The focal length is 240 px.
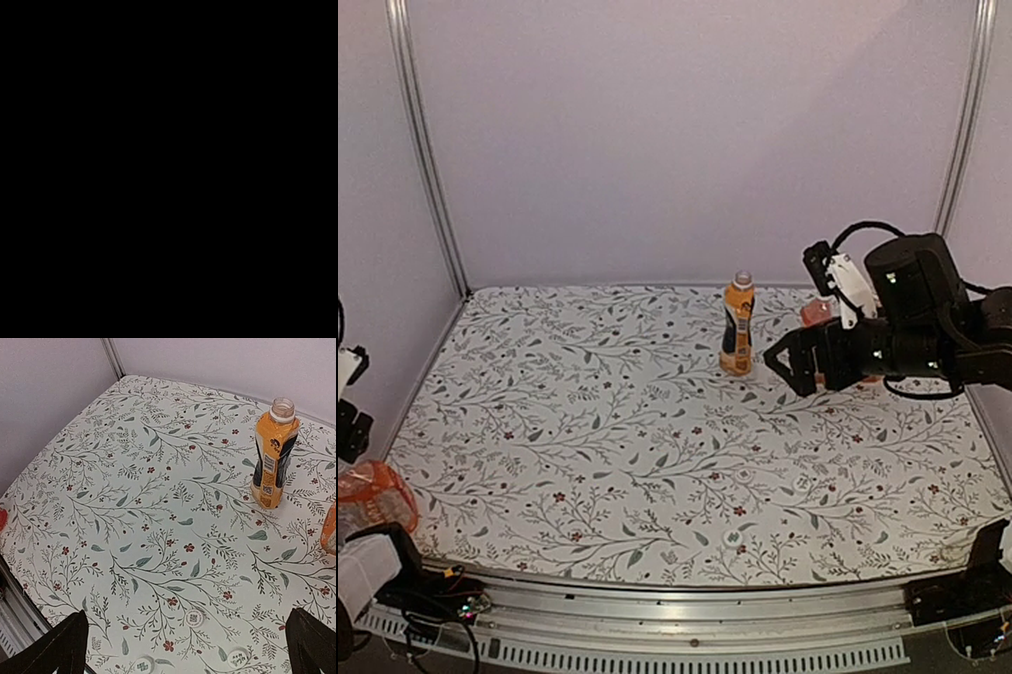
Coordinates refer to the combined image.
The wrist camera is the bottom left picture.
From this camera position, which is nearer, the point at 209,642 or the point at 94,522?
the point at 209,642

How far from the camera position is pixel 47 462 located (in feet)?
2.04

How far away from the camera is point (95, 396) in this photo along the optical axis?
799 mm

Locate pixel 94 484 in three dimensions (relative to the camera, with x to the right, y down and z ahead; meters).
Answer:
(-0.170, -0.049, 0.531)

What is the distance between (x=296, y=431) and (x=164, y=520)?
27.6cm

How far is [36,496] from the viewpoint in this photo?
565 mm

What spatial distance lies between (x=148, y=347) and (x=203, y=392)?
24.9 cm

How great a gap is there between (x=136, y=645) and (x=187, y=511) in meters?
0.25

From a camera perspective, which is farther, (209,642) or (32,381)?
(32,381)

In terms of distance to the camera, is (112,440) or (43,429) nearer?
(112,440)

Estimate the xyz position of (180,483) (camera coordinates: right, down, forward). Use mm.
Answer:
(24, -46, 477)

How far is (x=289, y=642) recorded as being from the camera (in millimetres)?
85

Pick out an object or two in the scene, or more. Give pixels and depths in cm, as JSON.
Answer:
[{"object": "taller dark-labelled bottle", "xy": [273, 460], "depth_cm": 28.0}]

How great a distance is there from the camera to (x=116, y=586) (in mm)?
398

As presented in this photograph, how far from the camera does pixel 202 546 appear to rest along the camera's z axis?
0.40m

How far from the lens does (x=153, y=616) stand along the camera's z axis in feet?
1.17

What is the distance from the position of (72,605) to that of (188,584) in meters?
0.22

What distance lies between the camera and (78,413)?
717 mm
